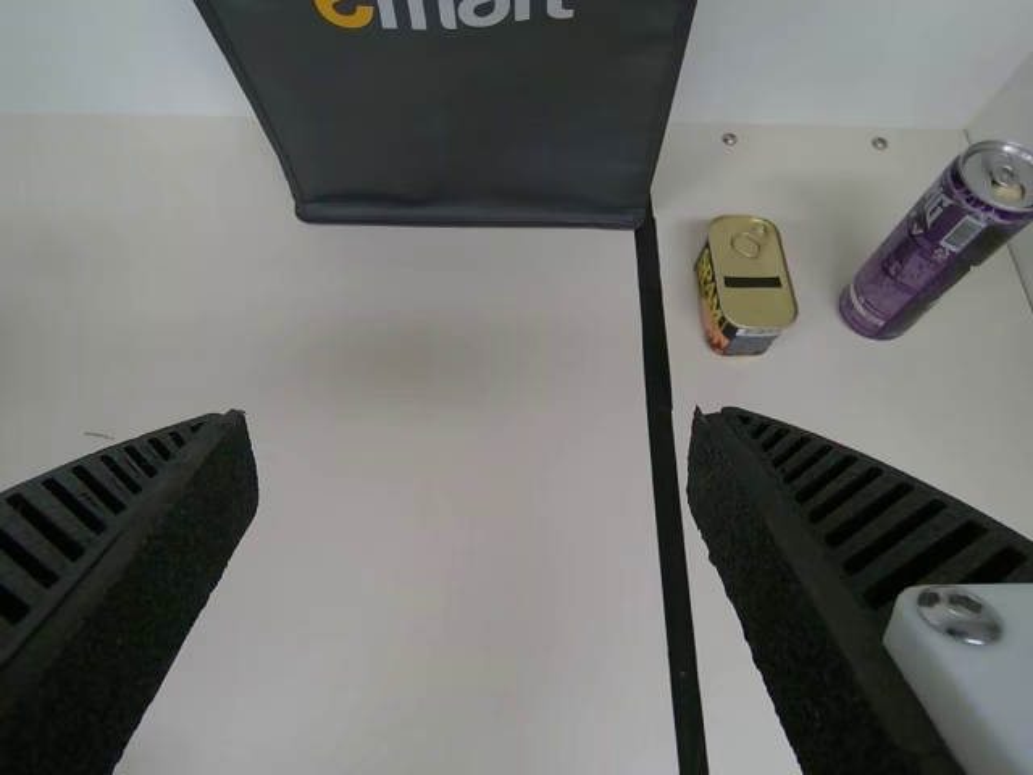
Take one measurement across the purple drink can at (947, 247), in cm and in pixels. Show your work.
Real size: about 5.2 cm
Edge pixels: (913, 208), (967, 270)
Size in pixels = sqrt((967 - 913)^2 + (270 - 208)^2) = 82 px
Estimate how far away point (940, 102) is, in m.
0.571
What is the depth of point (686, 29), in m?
0.383
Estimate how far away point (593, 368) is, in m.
0.484
